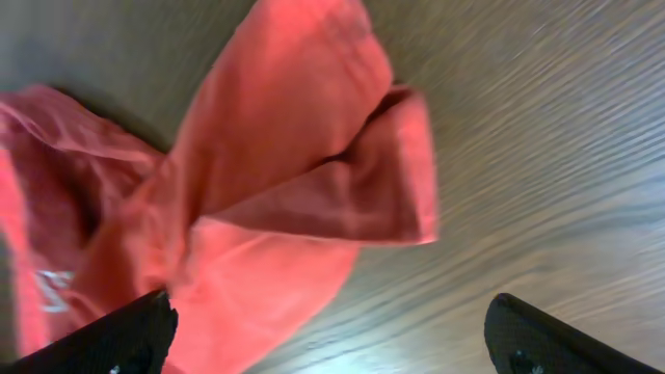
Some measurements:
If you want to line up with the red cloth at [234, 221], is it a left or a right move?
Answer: left
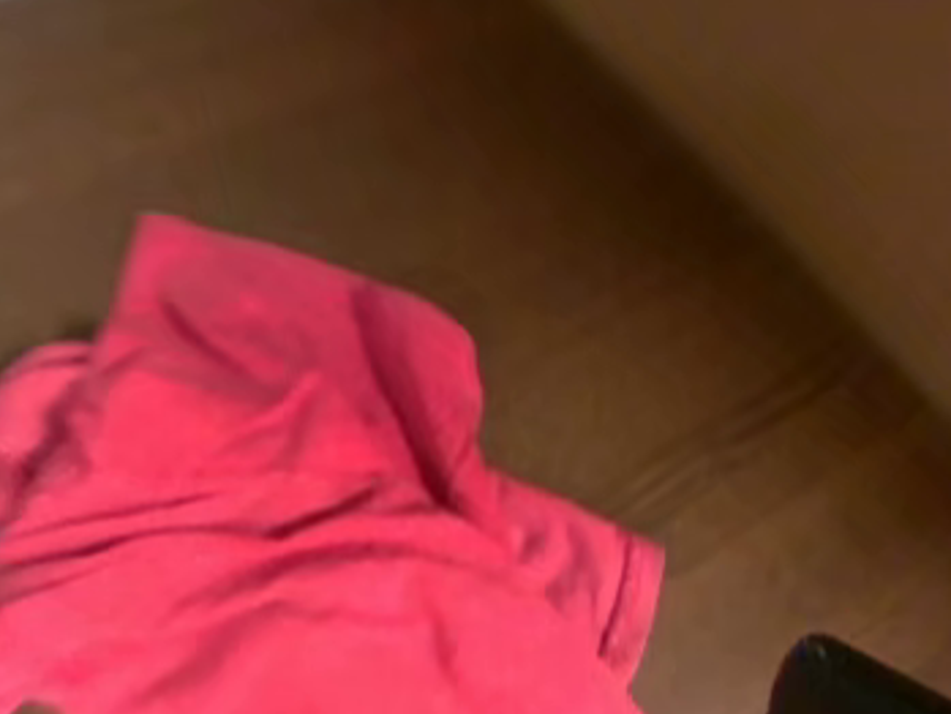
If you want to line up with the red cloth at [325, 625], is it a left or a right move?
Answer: left
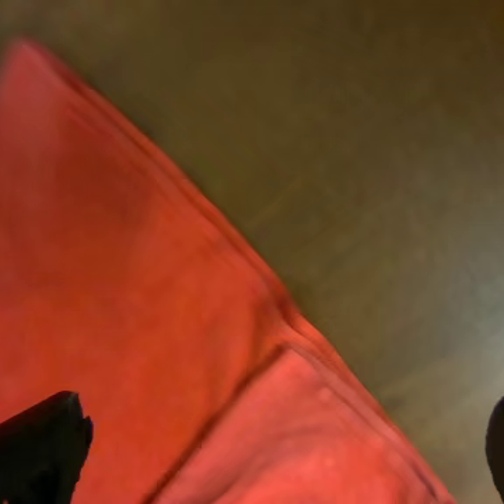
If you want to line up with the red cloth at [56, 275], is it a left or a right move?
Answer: left
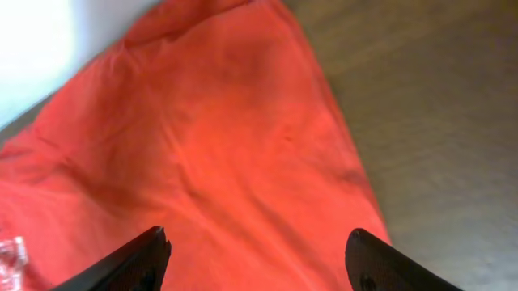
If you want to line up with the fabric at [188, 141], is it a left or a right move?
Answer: left
